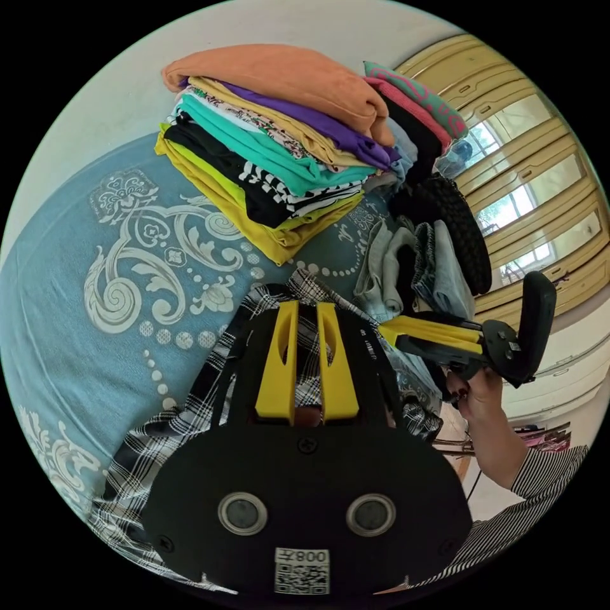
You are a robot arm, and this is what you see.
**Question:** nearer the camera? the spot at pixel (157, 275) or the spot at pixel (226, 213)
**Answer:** the spot at pixel (157, 275)

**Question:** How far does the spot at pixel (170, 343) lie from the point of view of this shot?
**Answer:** 17.2 cm

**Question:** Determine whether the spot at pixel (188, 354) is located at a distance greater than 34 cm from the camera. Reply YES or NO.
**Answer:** NO

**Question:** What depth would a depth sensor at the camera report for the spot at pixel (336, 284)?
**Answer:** 32.5 cm

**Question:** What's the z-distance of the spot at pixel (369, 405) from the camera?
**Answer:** 6.3 cm

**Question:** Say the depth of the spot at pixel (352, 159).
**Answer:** 19.3 cm

